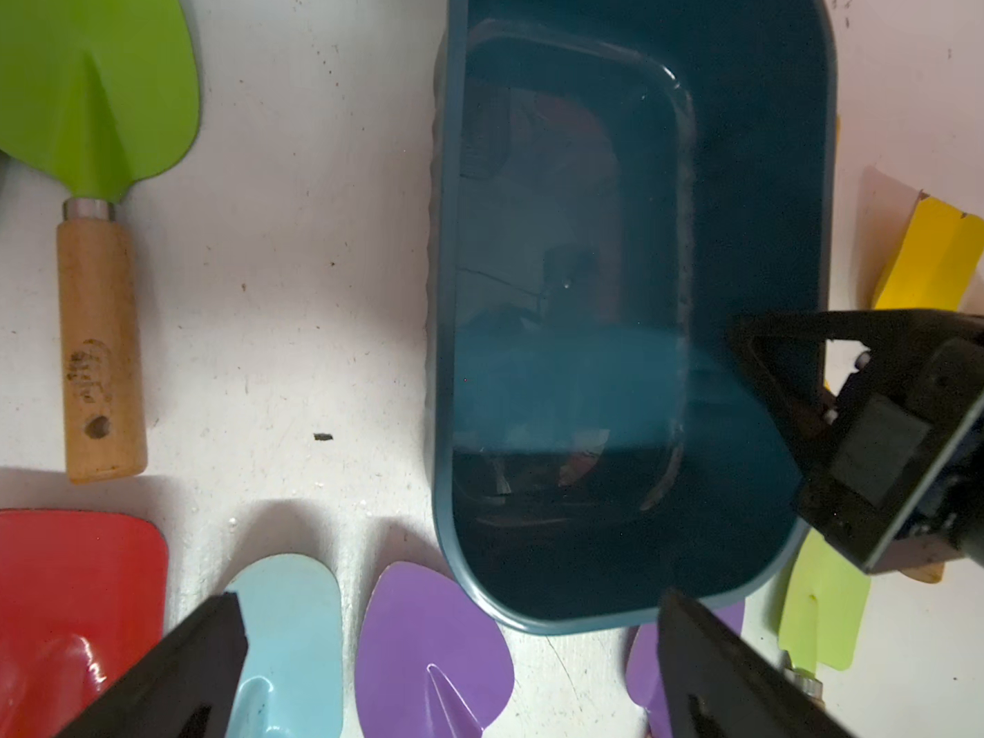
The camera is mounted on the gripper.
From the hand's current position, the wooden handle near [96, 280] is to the left.
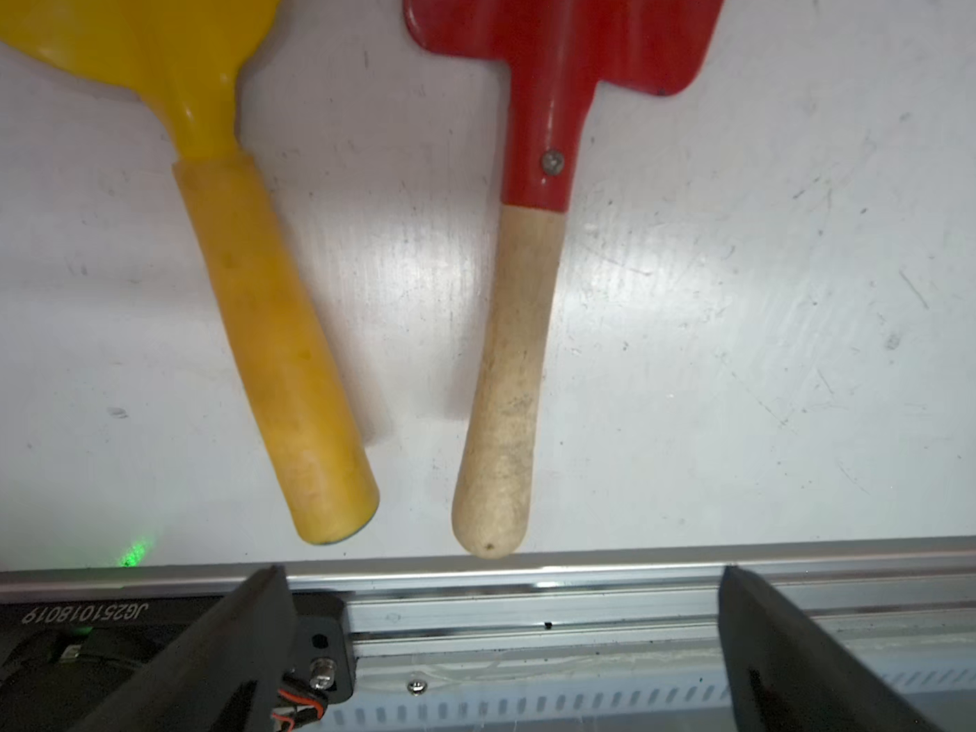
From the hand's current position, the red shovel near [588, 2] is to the right.
